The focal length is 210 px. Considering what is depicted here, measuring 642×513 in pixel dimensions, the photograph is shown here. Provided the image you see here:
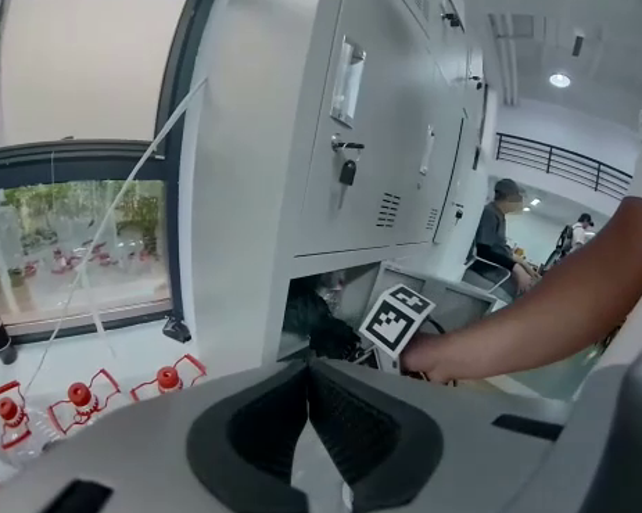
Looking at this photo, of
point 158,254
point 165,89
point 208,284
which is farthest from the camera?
point 158,254

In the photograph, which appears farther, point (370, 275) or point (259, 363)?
point (370, 275)

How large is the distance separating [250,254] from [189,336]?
76.5cm

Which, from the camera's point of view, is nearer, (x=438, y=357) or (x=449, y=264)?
(x=438, y=357)

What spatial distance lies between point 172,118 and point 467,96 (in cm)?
92.3

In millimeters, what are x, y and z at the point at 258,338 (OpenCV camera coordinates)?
(-89, 120, 281)

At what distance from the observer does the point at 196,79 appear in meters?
0.49

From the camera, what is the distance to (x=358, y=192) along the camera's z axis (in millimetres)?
299

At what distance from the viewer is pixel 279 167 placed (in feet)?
0.69

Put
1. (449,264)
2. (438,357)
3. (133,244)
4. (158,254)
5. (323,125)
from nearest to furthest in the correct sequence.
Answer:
(323,125) < (438,357) < (133,244) < (158,254) < (449,264)

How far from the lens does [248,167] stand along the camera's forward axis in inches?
10.15

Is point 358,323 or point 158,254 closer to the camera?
point 358,323

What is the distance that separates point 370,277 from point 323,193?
291mm

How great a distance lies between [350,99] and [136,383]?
882 mm

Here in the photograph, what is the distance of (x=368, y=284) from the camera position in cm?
49.3

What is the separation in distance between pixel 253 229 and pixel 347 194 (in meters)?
0.14

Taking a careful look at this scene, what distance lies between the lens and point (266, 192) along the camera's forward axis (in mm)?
231

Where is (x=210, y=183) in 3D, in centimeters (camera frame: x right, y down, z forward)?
(-22.2, -15.0, 37.8)

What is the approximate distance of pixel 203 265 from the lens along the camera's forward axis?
0.46 meters

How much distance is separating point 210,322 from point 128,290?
747 millimetres

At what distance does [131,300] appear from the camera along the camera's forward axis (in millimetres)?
786

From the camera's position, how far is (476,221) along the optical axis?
1120 millimetres

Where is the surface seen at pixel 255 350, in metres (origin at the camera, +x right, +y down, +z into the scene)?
(-0.097, 0.143, 0.292)
